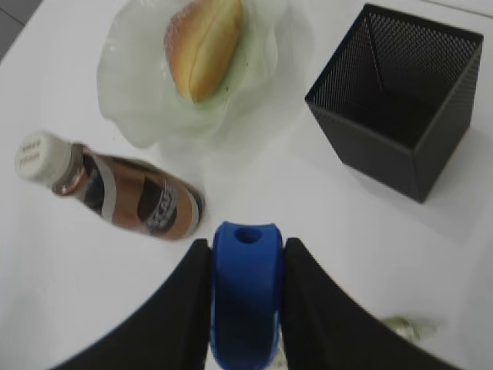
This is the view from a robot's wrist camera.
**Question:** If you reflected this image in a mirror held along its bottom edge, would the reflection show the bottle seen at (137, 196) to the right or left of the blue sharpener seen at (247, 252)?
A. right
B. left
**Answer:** B. left

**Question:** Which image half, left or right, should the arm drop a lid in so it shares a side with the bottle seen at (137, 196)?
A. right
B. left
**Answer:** B. left

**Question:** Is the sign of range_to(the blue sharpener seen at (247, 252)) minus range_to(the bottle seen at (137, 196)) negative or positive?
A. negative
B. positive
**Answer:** A. negative

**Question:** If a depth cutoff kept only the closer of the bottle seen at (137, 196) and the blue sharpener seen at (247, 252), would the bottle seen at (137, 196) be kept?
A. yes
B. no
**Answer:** B. no

